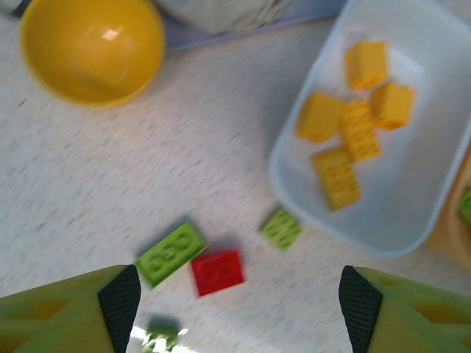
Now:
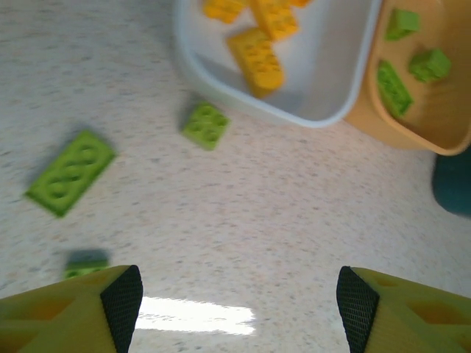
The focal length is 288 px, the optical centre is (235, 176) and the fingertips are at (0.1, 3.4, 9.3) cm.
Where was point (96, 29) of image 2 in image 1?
[210, 140]
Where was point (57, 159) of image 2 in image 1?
[160, 240]
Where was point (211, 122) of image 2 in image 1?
[286, 229]
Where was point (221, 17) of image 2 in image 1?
[310, 138]
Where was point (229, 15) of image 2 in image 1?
[318, 138]
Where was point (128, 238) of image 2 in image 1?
[198, 313]
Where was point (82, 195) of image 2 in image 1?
[172, 273]
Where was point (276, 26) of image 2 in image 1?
[359, 151]
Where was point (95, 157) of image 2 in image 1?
[188, 243]
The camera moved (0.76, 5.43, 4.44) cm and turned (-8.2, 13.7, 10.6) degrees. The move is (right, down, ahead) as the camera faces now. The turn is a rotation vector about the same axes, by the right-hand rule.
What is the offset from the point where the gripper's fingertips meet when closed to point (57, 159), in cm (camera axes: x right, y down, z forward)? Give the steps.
In image 1: (160, 240)
Lens distortion: small
Corrected for the turn = (160, 240) rotated by (8.2, -13.7, -10.6) degrees = (94, 222)
Parallax in y = 222 - 159 = 63 px
Pixels from centre = 222 - 176 = 46 px
Depth = (focal length * move down - pixels from centre * move ahead) / parallax = (288 * 5.43 - 46 * 4.44) / 63 = (1563.84 - 204.24) / 63 = 1359.6 / 63 = 21.6 cm
Right of the camera ≈ -13.6 cm
Down from the camera ≈ -1.3 cm
Offset = (right, down, depth) - fingertips = (-13.6, -1.3, 21.6) - (0.1, 3.4, 9.3) = (-13.7, -4.7, 12.3) cm
Between the fingers? no
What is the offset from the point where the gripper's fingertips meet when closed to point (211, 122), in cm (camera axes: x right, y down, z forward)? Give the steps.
In image 1: (286, 229)
Lens distortion: small
Corrected for the turn = (286, 229) rotated by (8.2, -13.7, -10.6) degrees = (221, 183)
Parallax in y = 183 - 122 = 61 px
Pixels from centre = 183 - 176 = 7 px
Depth = (focal length * move down - pixels from centre * move ahead) / parallax = (288 * 5.43 - 7 * 4.44) / 61 = (1563.84 - 31.08) / 61 = 1532.76 / 61 = 25.1 cm
Right of the camera = (x - centre x) * depth / focal length = (211 - 235) * 25.1 / 288 = -2.1 cm
Down from the camera = (y - centre y) * depth / focal length = (122 - 176) * 25.1 / 288 = -4.7 cm
Offset = (right, down, depth) - fingertips = (-2.1, -4.7, 25.1) - (0.1, 3.4, 9.3) = (-2.2, -8.1, 15.8) cm
Between the fingers? no
